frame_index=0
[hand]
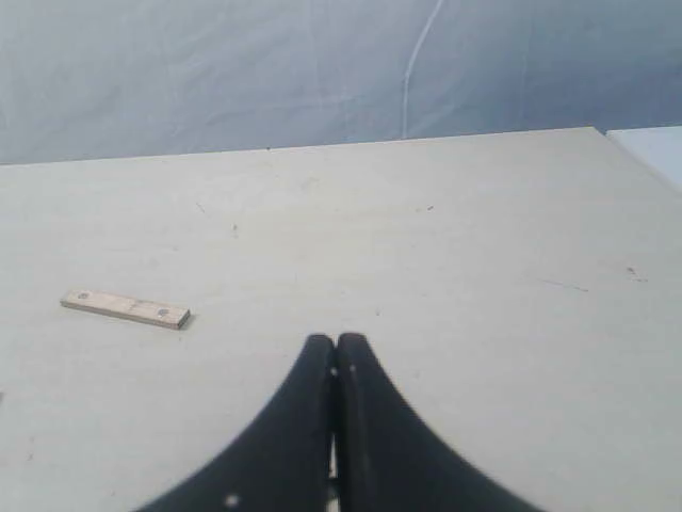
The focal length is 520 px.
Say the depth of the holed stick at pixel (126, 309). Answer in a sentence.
The distance between the lens and the holed stick at pixel (126, 309) is 42.5 centimetres.

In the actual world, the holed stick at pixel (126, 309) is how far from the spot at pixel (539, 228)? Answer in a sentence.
Measured point to point, the holed stick at pixel (126, 309) and the spot at pixel (539, 228) are 37.8 centimetres apart.

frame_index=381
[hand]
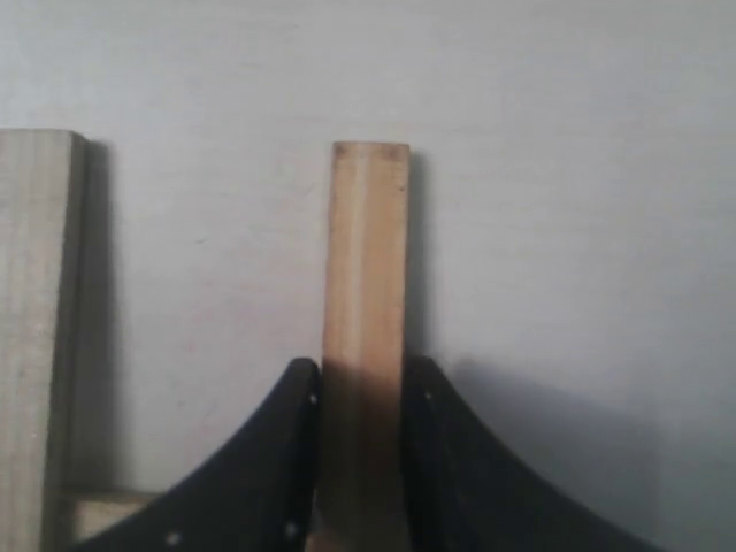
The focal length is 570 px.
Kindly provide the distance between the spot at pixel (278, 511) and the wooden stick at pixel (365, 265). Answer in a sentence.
The vector from the spot at pixel (278, 511) to the wooden stick at pixel (365, 265) has a length of 5.2 centimetres.

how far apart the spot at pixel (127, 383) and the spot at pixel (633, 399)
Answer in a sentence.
distance from the spot at pixel (127, 383) to the spot at pixel (633, 399) is roughly 11.9 centimetres

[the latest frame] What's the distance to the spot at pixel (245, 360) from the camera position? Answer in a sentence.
Relative to the camera, the spot at pixel (245, 360) sits at a depth of 13.6 centimetres.

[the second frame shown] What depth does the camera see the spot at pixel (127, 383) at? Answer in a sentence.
The scene depth at the spot at pixel (127, 383) is 13.7 centimetres.

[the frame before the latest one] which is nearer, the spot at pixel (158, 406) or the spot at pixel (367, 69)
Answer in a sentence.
Between the spot at pixel (158, 406) and the spot at pixel (367, 69), the lens is nearest to the spot at pixel (158, 406).

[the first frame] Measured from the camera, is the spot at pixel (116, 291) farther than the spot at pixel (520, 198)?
no

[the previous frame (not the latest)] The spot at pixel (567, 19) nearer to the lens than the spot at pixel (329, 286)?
no

